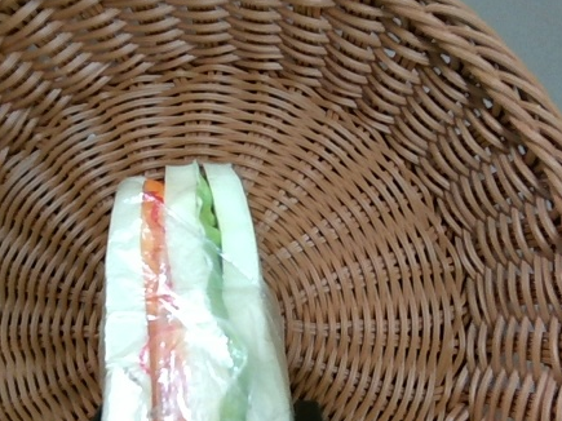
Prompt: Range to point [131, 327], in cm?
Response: approximately 13.2 centimetres

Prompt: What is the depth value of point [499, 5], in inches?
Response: approximately 9.2 inches

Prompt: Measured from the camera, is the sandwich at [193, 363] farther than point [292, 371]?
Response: nope

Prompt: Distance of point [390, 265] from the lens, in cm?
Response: approximately 21.1 centimetres

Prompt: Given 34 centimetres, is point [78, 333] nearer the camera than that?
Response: yep

